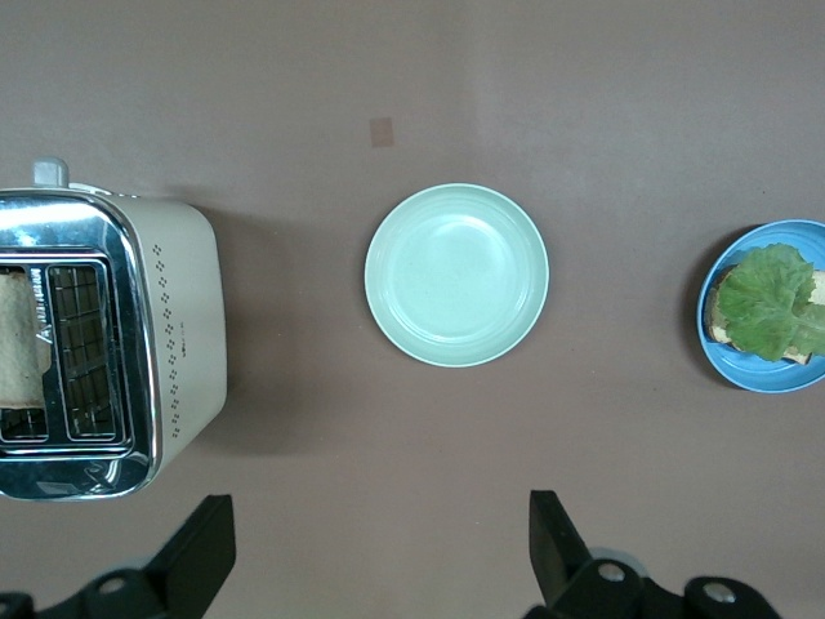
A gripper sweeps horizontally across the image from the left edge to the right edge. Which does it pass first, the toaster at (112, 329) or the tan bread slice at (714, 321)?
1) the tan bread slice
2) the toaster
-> 2)
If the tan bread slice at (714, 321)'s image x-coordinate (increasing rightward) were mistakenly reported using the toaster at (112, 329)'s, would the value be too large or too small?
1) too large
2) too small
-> 2)
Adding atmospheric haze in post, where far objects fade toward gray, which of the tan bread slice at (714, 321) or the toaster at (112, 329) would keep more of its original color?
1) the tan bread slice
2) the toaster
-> 2)
